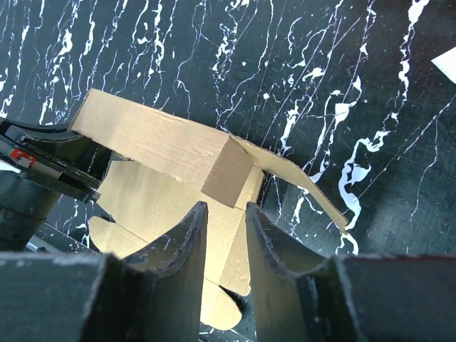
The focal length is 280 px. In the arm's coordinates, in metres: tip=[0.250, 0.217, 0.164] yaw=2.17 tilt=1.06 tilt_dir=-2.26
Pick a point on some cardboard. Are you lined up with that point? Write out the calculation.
Cardboard: at (189, 163)
Where the gripper would land if it went straight down: (294, 208)
Gap right in the picture ≈ -0.055 m
Gap up in the picture ≈ 0.035 m
Picture right, in the arm's axes = (cos(yaw), sin(yaw)) = (cos(2.17), sin(2.17)) = (-0.564, 0.826)
Picture up, in the arm's axes = (-sin(yaw), cos(yaw)) = (-0.826, -0.564)
Move = gap right × picture right + gap up × picture up = -0.055 × (-0.564, 0.826) + 0.035 × (-0.826, -0.564) = (0.002, -0.065) m
Goal = tip + move = (0.250, 0.217) + (0.002, -0.065) = (0.252, 0.152) m
Length of the move = √(0.002² + (-0.065)²) = 0.065 m
Lined up (within 0.02 m)? 0.065 ≥ 0.02, so no
